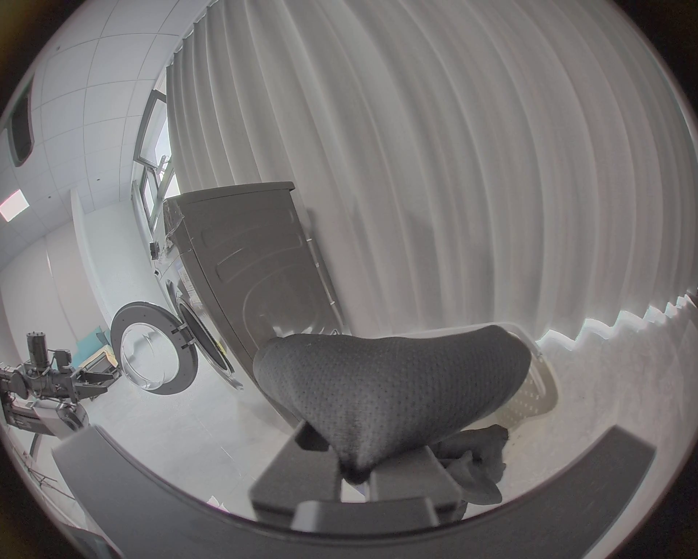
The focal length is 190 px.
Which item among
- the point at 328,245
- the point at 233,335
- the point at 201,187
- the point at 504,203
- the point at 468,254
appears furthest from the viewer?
the point at 201,187

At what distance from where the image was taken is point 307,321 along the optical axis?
0.598 metres

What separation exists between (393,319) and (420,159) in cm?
64.3

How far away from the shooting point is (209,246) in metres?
0.358

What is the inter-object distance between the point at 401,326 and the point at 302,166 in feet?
2.719

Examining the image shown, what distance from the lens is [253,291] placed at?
44.8 centimetres

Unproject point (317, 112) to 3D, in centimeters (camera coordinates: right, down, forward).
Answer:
(-12.7, -66.6, 59.6)

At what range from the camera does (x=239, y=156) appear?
0.781 meters

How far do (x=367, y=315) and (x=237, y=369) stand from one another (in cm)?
63.4

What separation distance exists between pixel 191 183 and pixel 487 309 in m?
1.916

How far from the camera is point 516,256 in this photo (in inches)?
20.44

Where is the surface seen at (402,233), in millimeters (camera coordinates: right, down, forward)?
(217, -184, 733)

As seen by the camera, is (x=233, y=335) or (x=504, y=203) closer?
(x=233, y=335)

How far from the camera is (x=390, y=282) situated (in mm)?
774

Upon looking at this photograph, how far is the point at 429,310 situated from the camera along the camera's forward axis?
80.6cm

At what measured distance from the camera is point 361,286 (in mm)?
877

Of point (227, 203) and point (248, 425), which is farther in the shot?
point (248, 425)

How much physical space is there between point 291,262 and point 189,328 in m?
0.545

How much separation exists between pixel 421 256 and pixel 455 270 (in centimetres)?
14.7

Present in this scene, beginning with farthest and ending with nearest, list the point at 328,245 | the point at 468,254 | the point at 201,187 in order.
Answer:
the point at 201,187 → the point at 328,245 → the point at 468,254

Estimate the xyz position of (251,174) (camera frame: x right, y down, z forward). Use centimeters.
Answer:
(-49.0, -52.0, 80.1)

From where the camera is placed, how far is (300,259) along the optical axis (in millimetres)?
605

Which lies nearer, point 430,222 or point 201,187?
point 430,222
